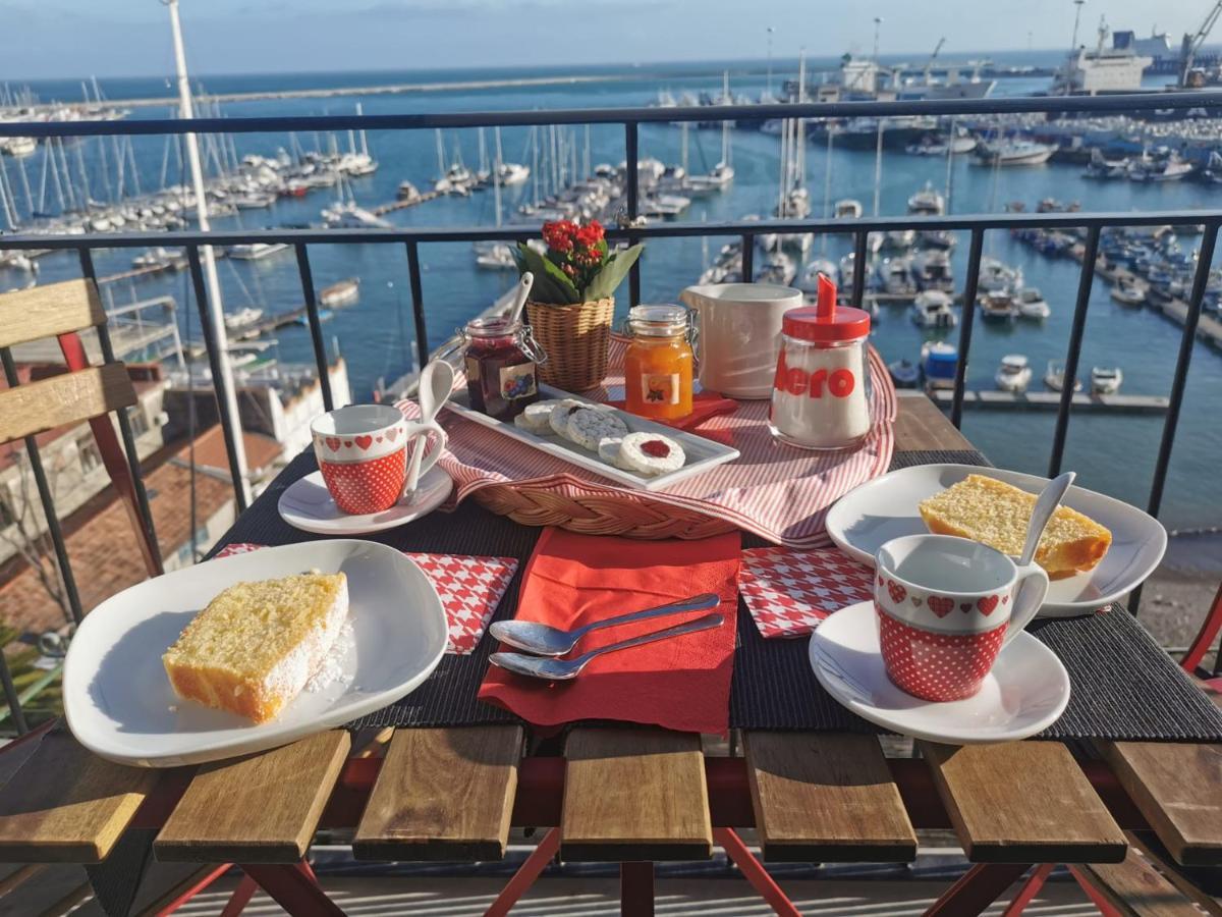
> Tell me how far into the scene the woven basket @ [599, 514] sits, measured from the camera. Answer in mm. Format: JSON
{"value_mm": 779}
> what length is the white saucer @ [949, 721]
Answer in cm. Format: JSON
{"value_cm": 13.7}
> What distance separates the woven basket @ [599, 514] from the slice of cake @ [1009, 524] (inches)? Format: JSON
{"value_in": 10.6}
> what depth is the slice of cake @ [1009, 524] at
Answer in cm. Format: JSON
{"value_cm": 72.0}
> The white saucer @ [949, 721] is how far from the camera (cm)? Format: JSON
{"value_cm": 58.1}
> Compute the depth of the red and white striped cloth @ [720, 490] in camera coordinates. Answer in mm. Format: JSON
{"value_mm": 814}
